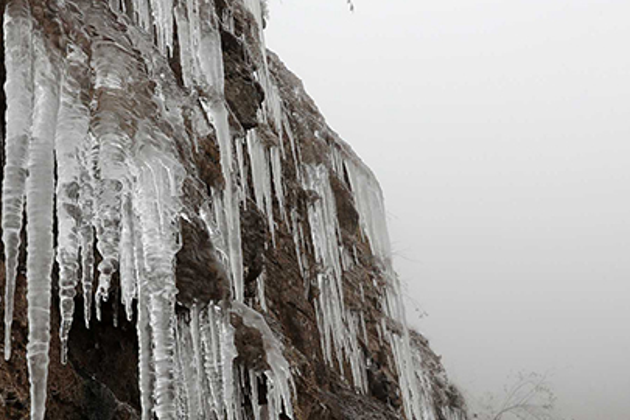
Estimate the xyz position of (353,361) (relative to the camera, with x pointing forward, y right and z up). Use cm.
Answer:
(646, 33, -138)

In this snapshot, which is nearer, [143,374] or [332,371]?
[143,374]

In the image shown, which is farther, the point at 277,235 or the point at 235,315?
the point at 277,235

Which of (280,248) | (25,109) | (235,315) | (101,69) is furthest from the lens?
(280,248)

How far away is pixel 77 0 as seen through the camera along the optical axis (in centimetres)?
264

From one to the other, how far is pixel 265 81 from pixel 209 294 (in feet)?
10.5

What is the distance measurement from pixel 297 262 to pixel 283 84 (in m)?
2.26

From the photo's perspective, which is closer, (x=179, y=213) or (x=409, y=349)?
(x=179, y=213)

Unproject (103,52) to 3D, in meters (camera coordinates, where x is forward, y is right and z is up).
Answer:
(2.37, -0.74, 0.55)

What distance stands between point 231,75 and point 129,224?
9.96ft

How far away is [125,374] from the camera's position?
2.81m

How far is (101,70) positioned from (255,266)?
2375 mm

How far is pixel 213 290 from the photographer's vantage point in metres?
3.06

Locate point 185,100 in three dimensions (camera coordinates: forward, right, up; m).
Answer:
(3.60, -0.68, 0.57)

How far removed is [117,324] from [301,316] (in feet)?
8.91

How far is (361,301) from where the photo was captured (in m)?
7.21

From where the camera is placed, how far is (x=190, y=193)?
3.02 meters

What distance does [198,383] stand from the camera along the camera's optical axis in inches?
109

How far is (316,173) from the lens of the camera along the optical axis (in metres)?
6.80

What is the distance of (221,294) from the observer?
10.2 feet

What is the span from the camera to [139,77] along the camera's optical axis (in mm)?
2447

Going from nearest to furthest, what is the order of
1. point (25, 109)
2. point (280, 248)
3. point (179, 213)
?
1. point (25, 109)
2. point (179, 213)
3. point (280, 248)

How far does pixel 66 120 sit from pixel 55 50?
0.24 metres
